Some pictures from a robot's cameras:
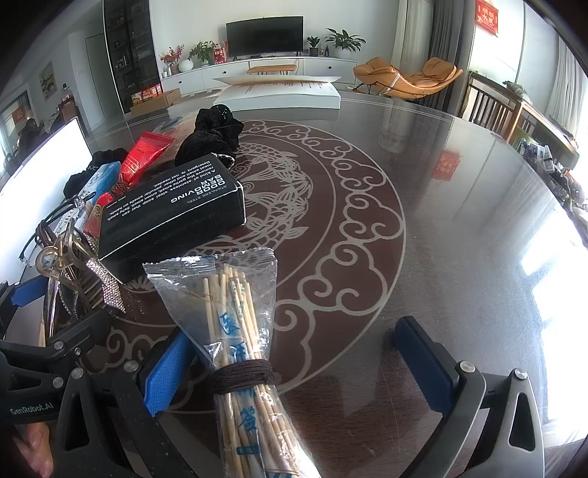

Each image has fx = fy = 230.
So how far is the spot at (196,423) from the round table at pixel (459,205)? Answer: Around 26.7 cm.
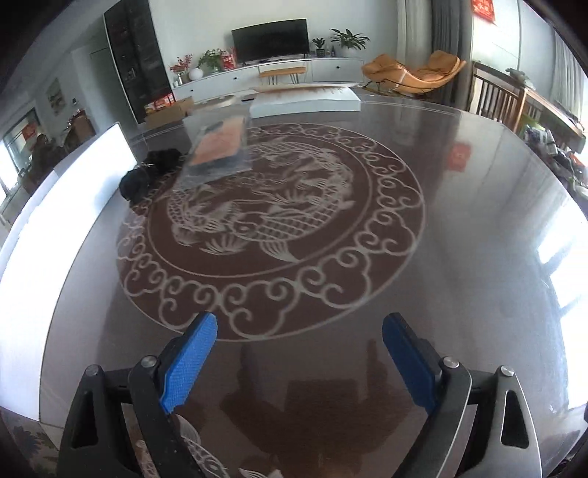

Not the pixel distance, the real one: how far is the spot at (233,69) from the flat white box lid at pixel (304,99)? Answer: Straight line: 266.1 cm.
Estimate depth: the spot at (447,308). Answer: Close to 13.6 cm.
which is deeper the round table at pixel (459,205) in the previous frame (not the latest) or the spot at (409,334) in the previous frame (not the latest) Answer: The round table at pixel (459,205) in the previous frame (not the latest), it's more distant.
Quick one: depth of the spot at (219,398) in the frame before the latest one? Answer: 6.9 cm from the camera.
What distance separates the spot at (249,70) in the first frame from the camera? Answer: Approximately 184.6 cm.
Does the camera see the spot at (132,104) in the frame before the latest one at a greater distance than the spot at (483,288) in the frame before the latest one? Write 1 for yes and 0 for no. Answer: 1
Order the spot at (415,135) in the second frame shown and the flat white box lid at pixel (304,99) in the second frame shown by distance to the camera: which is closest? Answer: That's the spot at (415,135) in the second frame shown.
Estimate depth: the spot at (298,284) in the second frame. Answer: The depth is 16.3 cm.
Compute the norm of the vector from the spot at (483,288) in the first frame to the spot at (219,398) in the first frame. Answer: Roughly 18.0 cm.
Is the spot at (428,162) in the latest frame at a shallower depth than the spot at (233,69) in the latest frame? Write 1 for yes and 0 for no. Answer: 1
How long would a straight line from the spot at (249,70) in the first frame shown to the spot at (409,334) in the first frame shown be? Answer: Approximately 273.0 cm.
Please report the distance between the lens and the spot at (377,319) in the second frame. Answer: The depth is 14.1 cm.
